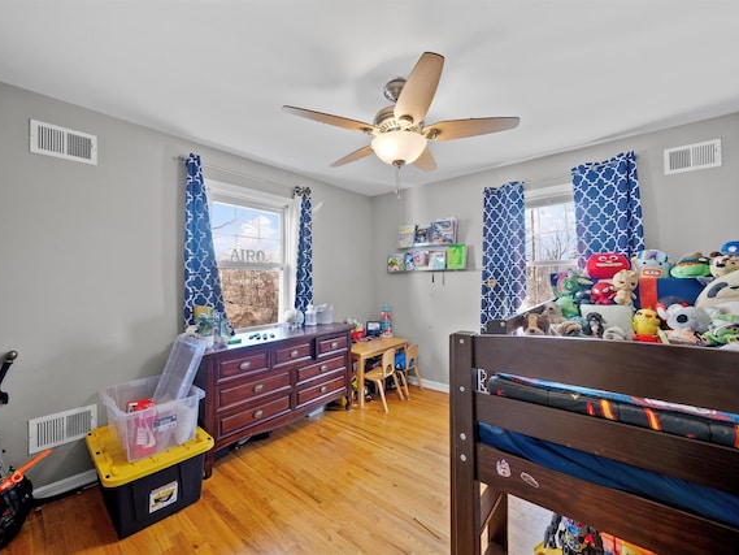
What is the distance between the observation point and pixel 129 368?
214 centimetres

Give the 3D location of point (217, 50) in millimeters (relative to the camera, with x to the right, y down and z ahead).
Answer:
(-744, -1120, 1489)

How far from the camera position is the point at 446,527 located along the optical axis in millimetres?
1539

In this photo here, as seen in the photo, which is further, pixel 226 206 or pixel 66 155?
pixel 226 206

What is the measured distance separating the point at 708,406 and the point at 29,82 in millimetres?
3176

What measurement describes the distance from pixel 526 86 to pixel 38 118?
9.54ft

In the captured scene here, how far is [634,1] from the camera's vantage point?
1190mm

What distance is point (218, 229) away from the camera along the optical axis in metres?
2.69

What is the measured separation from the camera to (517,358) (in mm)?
847

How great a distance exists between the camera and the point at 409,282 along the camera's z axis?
368cm

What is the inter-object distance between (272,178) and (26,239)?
1746 millimetres

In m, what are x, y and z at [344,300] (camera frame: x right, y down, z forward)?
(-0.29, 0.28, 3.68)

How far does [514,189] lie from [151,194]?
306 cm

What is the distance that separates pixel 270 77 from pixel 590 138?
7.96 feet

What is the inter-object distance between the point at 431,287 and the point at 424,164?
169 centimetres

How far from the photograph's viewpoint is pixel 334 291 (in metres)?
3.57

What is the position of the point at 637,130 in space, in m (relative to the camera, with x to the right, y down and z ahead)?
(2.04, -1.12, 2.22)

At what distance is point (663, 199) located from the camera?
221cm

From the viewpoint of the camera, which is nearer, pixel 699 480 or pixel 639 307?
pixel 699 480

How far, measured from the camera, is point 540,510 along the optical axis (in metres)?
1.64

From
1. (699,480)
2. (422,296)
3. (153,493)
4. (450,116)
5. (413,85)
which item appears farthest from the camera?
(422,296)

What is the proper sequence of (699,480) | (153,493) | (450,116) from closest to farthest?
(699,480)
(153,493)
(450,116)

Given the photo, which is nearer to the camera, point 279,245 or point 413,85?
point 413,85
